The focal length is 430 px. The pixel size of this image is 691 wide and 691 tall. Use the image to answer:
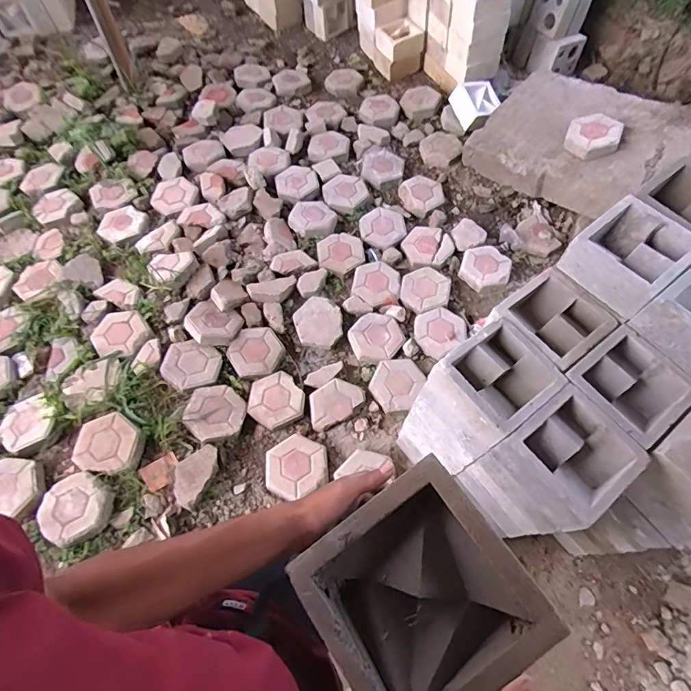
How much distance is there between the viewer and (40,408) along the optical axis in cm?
143.4

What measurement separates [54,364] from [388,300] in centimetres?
126.7

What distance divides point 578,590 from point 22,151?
2.81m

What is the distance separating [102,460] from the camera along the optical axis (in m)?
1.36

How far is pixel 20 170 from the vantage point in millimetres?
1969

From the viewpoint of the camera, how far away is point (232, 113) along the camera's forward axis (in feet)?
7.59

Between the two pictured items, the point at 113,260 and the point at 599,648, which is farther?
the point at 113,260

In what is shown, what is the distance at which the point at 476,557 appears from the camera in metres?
0.45

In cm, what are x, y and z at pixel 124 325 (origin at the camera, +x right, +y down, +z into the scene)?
(-82.8, -7.6, 160.4)

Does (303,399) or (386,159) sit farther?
(386,159)

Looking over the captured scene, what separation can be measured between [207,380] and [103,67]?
187.6 cm

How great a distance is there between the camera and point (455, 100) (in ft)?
7.38

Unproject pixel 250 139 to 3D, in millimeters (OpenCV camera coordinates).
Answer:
(-476, -1034, 2148)

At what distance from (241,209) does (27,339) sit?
3.216ft

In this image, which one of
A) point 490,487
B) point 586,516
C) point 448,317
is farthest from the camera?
point 448,317

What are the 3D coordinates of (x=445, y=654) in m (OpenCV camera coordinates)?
(0.100, 0.307, 0.425)

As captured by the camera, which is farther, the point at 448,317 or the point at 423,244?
the point at 423,244

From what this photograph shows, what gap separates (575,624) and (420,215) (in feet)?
5.36

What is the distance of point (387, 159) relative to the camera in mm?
2119

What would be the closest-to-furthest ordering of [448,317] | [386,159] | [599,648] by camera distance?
[599,648] → [448,317] → [386,159]

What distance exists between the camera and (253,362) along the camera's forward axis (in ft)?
5.27

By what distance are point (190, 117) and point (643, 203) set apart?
2.14 m

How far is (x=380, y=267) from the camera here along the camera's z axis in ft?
6.00
